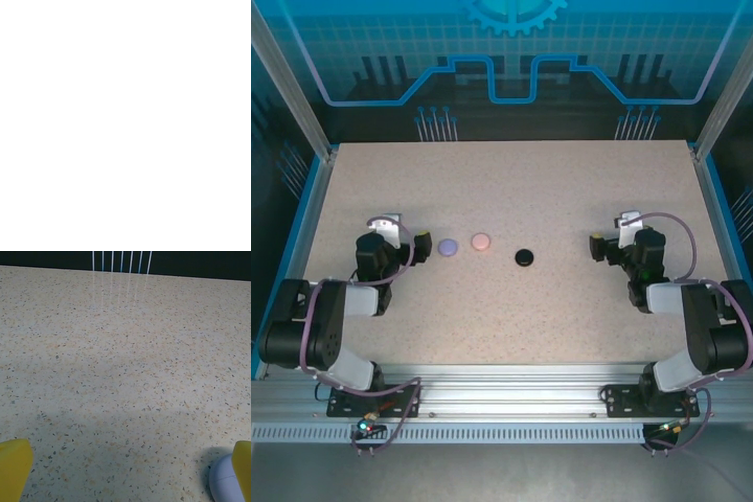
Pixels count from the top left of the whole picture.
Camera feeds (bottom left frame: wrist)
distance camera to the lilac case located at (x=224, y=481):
5.7 inches
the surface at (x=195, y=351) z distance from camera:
10.6 inches
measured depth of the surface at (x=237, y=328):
12.5 inches
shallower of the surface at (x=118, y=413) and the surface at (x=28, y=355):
the surface at (x=118, y=413)
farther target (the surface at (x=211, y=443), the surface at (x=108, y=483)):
the surface at (x=211, y=443)
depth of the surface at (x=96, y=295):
13.4 inches
